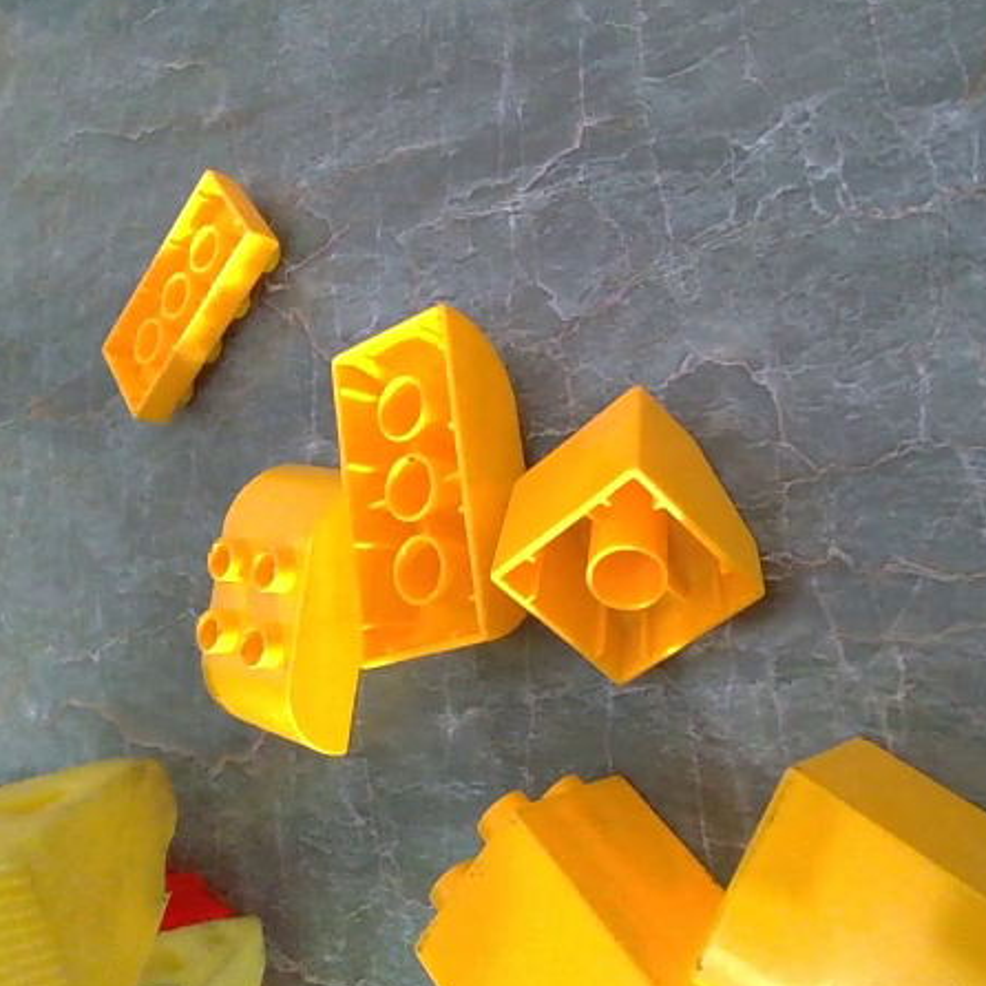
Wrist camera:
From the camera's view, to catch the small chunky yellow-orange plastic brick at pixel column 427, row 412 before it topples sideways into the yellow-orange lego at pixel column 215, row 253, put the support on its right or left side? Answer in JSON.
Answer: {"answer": "left"}
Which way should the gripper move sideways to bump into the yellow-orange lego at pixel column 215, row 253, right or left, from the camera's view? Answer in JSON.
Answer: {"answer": "left"}
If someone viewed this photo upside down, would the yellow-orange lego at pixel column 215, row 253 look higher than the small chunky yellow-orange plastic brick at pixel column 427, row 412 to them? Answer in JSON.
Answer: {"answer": "no"}
